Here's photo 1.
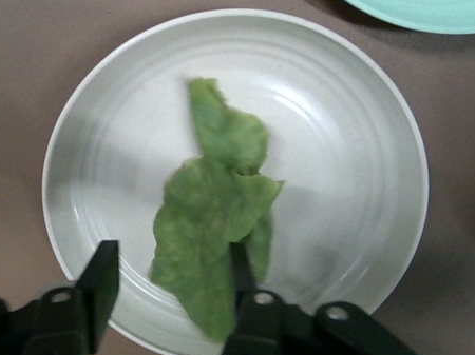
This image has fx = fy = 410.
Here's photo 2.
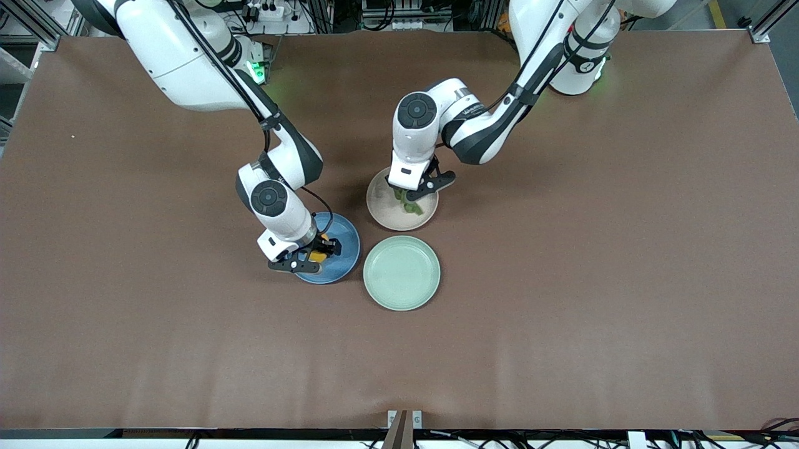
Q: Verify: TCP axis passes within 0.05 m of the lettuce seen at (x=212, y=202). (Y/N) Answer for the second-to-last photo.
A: Y
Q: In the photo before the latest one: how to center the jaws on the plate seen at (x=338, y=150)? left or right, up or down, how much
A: Aligning the claw with the plate seen at (x=338, y=150) in the gripper frame takes 0.085 m to the right and 0.043 m up.
